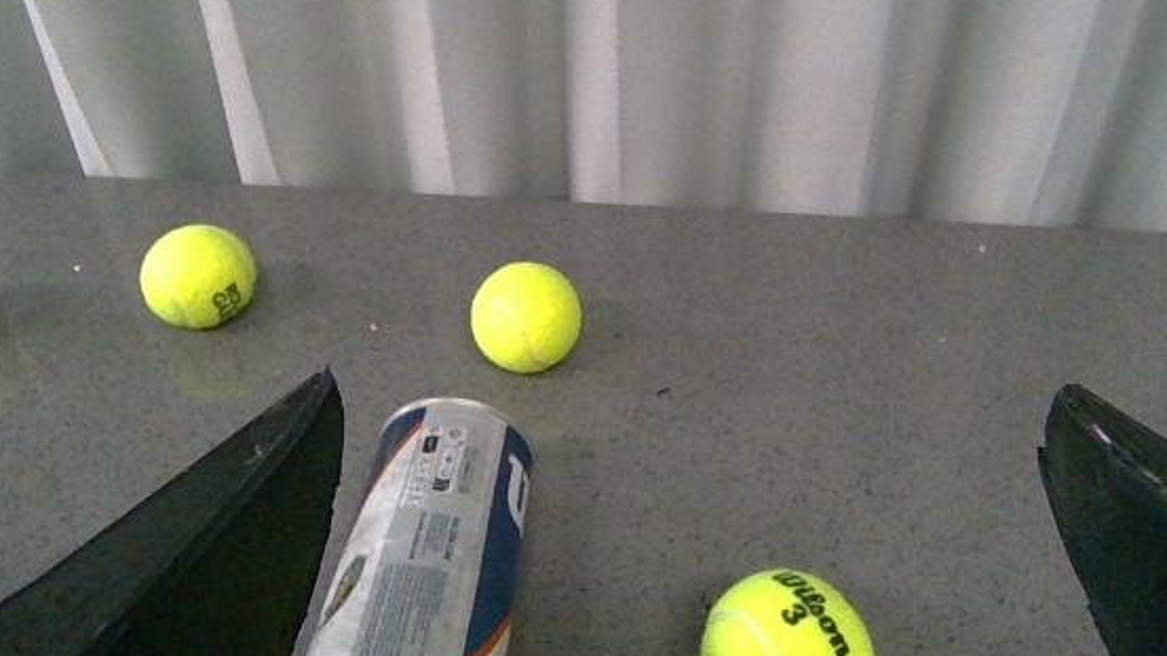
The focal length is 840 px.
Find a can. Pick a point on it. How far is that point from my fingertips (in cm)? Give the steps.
Where the fingertips would meet: pixel (676, 403), depth ≈ 10.0 cm
Can: pixel (414, 621), depth ≈ 30.6 cm
Ahead = object depth − fingertip depth = 30.6 − 10.0 = 20.6 cm
Right of the fingertips ≈ -8.0 cm
Down from the fingertips ≈ 12.7 cm
Distance = √(ahead² + right² + down²) = √(20.6² + (-8.0)² + 12.7²) = 25.5 cm
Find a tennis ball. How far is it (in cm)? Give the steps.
Location: (786, 646)
Edge pixels: (703, 640), (870, 640)
Apparent size = 870 − 703 = 167 px
Physical size ≈ 6.4 cm
Distance from the camera = focal length × physical size / apparent size = 840 × 6.4 / 167 = 32.2 cm
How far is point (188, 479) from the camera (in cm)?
7.9
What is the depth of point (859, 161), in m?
0.688
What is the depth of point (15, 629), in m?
0.062
